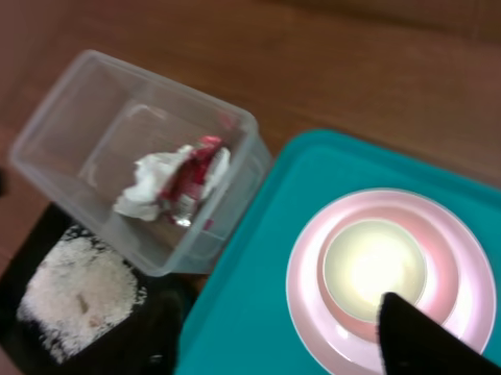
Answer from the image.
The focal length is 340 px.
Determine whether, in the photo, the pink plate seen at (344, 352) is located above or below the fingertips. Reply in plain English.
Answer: In the photo, the pink plate seen at (344, 352) is below the fingertips.
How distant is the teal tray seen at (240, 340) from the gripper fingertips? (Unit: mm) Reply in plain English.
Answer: The gap from the gripper tips to the teal tray seen at (240, 340) is around 295 mm.
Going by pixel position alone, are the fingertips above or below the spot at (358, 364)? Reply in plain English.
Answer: The fingertips appear above the spot at (358, 364) in the 2D image.
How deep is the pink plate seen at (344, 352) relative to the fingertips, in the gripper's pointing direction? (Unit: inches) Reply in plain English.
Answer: The fingertips would draw even with the pink plate seen at (344, 352) after a forward move of 5.9 in.
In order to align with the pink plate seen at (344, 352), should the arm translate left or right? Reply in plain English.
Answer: In the photo, the pink plate seen at (344, 352) is found to the right of the gripper.
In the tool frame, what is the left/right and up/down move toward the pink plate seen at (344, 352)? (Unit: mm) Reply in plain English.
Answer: The sideways and vertical offset from the gripper's axis to the pink plate seen at (344, 352) is 62 mm to the right and 200 mm down.
